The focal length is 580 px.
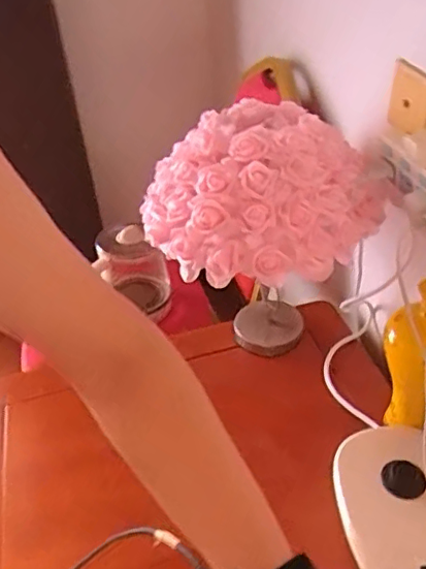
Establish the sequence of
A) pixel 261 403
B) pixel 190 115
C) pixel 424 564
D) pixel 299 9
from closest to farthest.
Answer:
pixel 424 564 → pixel 261 403 → pixel 299 9 → pixel 190 115

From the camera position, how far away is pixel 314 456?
777 millimetres

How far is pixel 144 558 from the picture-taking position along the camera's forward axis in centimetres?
67.6

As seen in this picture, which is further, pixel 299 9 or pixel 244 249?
pixel 299 9

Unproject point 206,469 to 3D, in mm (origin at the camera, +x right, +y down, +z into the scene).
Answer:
(-4, 115, 365)

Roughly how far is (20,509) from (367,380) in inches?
20.38

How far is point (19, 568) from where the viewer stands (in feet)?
2.347

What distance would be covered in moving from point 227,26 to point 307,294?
663mm

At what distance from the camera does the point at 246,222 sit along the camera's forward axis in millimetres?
688

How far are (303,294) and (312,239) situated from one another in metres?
0.375

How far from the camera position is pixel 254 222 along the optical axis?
68.2cm

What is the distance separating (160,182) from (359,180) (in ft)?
0.874

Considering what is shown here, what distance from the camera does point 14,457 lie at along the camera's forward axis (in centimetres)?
83.6

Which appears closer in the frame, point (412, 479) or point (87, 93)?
point (412, 479)

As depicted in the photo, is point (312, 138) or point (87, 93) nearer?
point (312, 138)

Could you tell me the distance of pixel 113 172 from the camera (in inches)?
71.46

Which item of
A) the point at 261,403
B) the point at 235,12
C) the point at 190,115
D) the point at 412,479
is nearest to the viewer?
the point at 412,479

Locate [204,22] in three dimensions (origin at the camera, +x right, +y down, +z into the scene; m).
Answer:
(-0.019, -0.621, 1.363)

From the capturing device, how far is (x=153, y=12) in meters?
1.498

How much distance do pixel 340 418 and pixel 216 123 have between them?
448mm

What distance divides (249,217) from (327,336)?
388 millimetres

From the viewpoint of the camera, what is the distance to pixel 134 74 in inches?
65.33

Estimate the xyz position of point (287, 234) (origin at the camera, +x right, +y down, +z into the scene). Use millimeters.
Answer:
(89, -59, 691)
